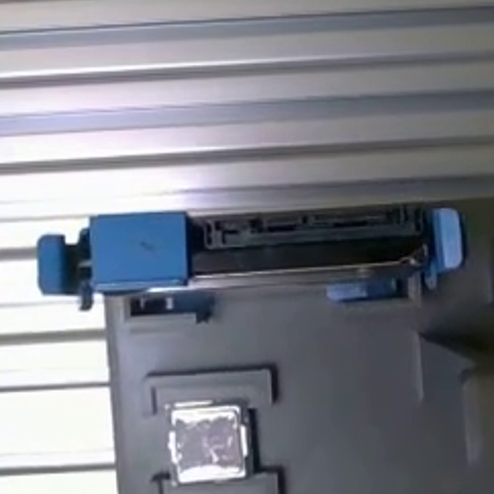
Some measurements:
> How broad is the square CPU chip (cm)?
3.5 centimetres
